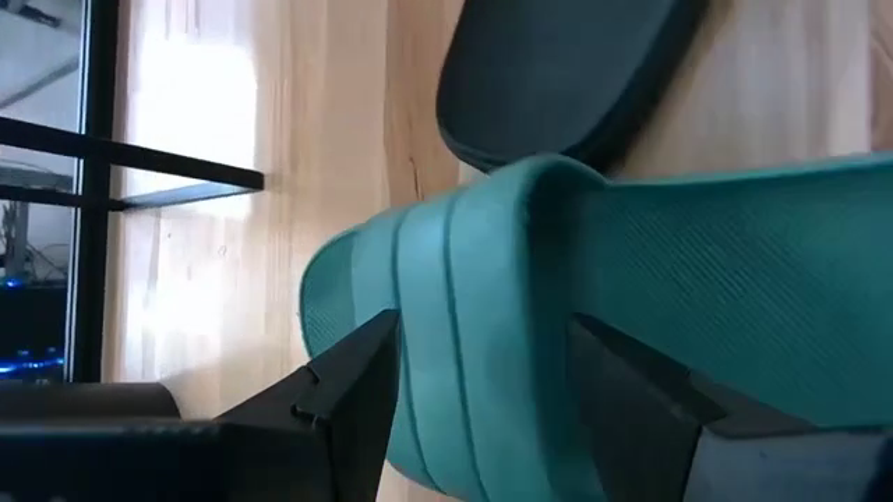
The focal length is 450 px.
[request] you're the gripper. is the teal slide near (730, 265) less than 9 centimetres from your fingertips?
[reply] Yes
